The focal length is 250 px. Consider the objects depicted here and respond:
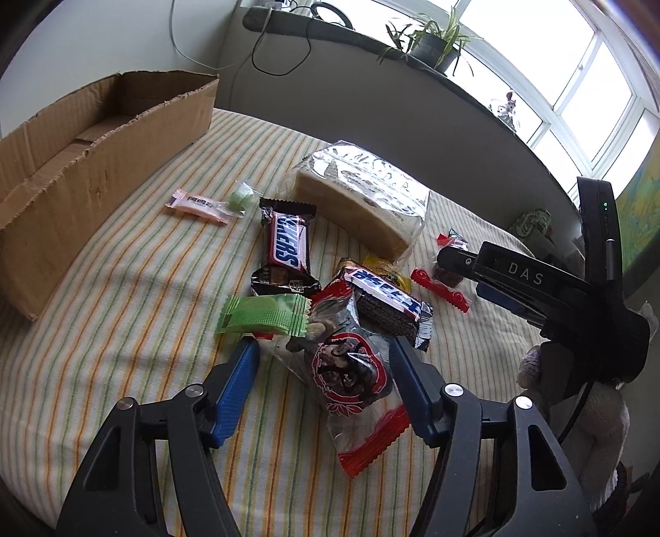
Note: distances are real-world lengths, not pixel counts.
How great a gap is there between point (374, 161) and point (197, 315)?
0.186 metres

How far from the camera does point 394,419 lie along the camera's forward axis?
101 mm

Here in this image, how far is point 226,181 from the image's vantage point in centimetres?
18.6

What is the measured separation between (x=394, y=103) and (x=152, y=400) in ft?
2.357

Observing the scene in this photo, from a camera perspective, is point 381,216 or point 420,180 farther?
point 420,180

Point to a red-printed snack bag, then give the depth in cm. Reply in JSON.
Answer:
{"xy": [347, 372], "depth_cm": 10.0}

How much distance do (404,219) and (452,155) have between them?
0.616 m

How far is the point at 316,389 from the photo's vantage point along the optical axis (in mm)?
105

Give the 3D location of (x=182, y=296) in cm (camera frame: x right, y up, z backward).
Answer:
(-7.5, -1.1, -11.9)

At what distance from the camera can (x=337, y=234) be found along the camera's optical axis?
0.644ft

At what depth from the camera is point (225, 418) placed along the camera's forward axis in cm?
7.0

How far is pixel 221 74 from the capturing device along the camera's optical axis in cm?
48.4

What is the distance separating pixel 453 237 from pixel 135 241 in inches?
11.45

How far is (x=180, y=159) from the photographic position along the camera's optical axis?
0.598 ft

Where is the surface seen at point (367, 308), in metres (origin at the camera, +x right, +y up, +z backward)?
(0.025, -0.019, -0.146)

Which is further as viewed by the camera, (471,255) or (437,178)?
(437,178)

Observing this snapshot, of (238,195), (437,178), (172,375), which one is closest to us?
(172,375)

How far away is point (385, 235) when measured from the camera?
184 mm
